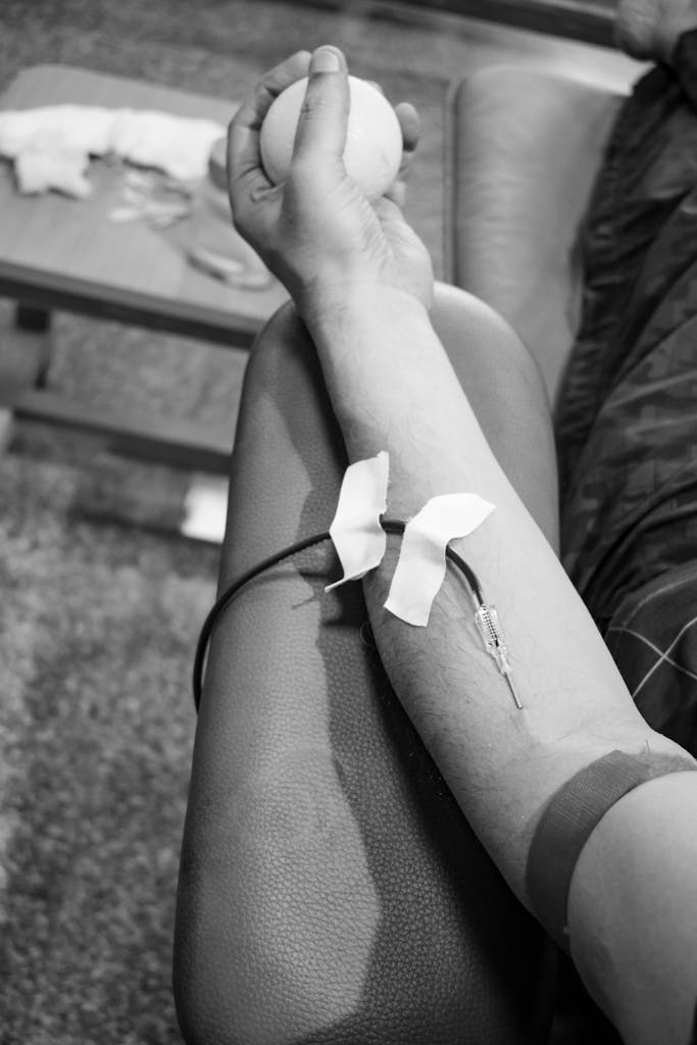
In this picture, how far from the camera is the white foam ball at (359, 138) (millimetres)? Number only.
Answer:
853
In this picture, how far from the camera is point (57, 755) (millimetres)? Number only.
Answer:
1036
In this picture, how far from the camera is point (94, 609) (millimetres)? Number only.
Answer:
1130
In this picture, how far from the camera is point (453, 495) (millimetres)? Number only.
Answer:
691
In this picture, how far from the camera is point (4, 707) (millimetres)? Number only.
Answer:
1053
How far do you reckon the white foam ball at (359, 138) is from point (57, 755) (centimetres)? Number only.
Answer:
41.9
